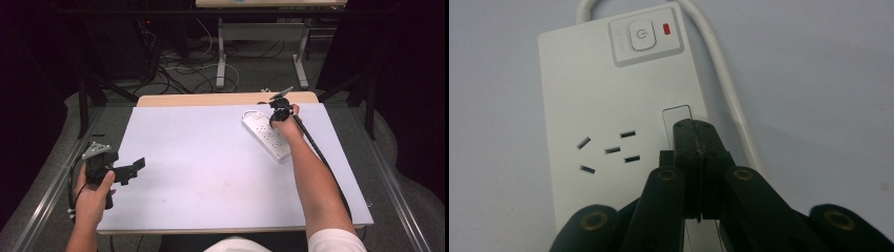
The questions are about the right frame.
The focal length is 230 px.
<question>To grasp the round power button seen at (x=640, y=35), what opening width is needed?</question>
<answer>~1.4 centimetres.</answer>
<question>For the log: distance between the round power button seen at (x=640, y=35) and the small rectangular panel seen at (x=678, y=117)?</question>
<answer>~4.9 centimetres.</answer>
